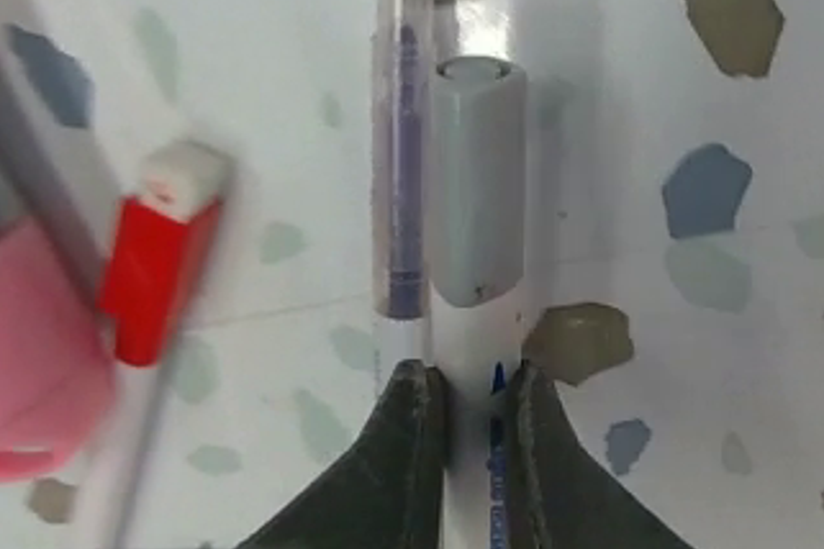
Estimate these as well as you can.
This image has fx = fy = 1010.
How wide is the grey cap at (478, 93), so I know how far to open the claw? Give it in millimeters. Digits only. Answer: 13
What length does the grey cap at (478, 93) have? Give it in millimeters. Digits only. Answer: 34
What's the distance to the grey cap at (478, 93) from the camera position? Give it in millimeters. Digits only. Answer: 125
